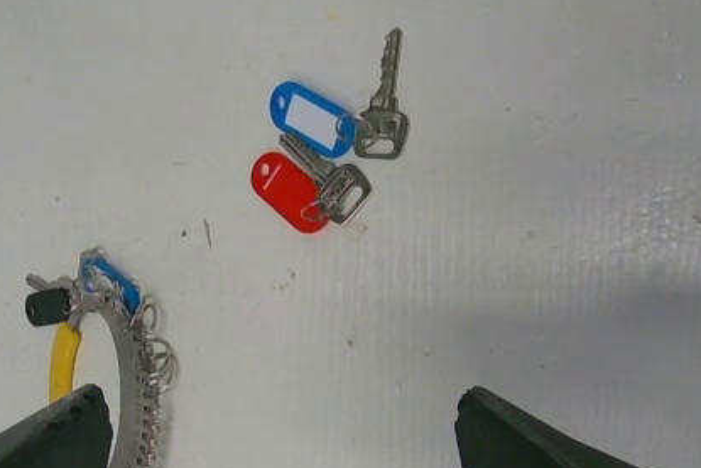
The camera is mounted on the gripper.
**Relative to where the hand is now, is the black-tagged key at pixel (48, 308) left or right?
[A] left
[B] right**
[A]

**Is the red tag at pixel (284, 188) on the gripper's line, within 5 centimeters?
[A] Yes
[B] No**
[B]

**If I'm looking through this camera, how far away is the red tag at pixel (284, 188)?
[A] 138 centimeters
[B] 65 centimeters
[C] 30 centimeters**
[C]

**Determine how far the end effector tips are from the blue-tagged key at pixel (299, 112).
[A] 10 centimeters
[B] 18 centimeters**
[B]

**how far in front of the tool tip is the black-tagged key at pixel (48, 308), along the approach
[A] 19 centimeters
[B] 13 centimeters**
[A]

